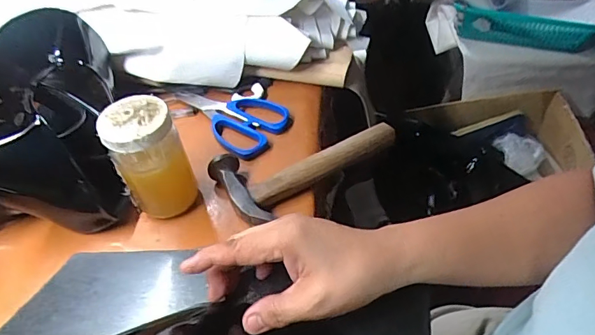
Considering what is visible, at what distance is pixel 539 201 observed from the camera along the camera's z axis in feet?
1.14

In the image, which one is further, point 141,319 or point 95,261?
point 95,261

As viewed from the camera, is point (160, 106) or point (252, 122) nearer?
point (160, 106)

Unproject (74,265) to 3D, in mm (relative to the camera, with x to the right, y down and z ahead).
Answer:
(-192, 84, 373)

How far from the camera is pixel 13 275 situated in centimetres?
39.5

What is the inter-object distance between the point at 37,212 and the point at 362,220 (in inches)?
20.20

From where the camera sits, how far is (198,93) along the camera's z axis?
54.5 cm

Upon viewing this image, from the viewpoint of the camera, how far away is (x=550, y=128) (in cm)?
88.2

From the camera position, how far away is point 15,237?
41.5 cm

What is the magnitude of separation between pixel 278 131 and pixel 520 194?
0.25 m

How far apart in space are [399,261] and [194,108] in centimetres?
32.1

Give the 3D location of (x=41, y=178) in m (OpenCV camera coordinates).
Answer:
(-0.224, 0.009, 0.380)

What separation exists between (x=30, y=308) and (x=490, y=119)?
0.83 meters

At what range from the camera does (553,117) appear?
2.852 feet

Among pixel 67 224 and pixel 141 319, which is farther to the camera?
pixel 67 224

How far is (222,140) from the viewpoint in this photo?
1.609 ft

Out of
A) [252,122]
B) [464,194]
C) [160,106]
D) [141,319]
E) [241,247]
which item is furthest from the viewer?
[464,194]

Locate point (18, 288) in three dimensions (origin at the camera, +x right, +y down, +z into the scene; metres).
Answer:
(-0.250, 0.108, 0.388)

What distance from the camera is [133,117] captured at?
355 millimetres

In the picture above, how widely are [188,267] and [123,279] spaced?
0.09 m

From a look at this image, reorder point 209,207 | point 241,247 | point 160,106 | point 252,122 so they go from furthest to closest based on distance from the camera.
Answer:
point 252,122 → point 209,207 → point 160,106 → point 241,247

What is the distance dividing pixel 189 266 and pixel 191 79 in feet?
0.94

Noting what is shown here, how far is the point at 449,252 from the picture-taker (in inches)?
12.77
